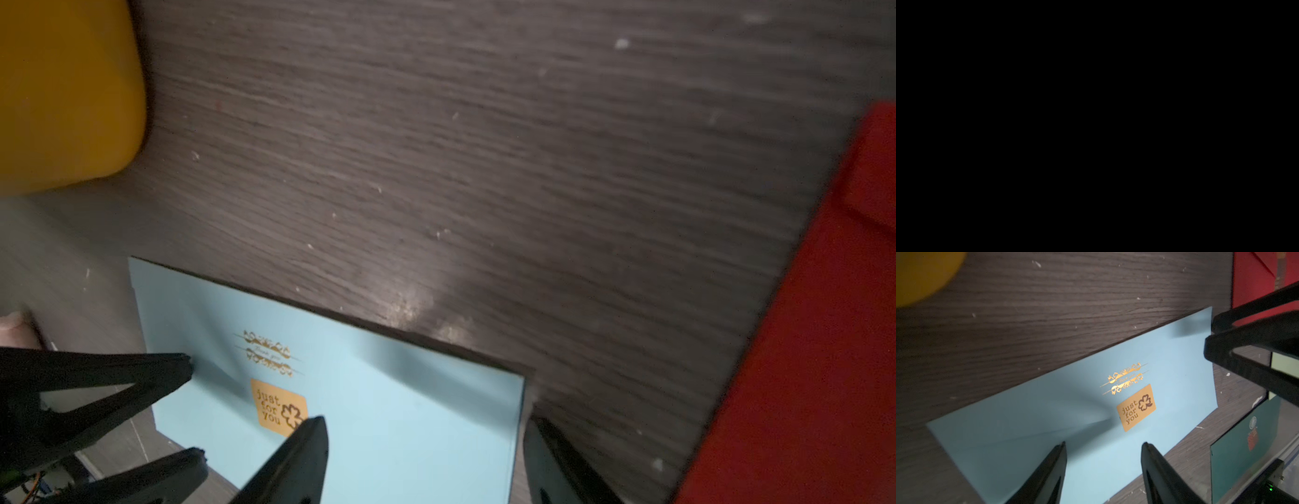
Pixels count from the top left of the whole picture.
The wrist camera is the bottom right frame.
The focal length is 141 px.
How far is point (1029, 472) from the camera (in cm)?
8.8
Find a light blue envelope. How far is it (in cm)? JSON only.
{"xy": [1048, 426], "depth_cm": 8.9}
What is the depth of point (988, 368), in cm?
7.1
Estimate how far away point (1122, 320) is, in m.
0.099
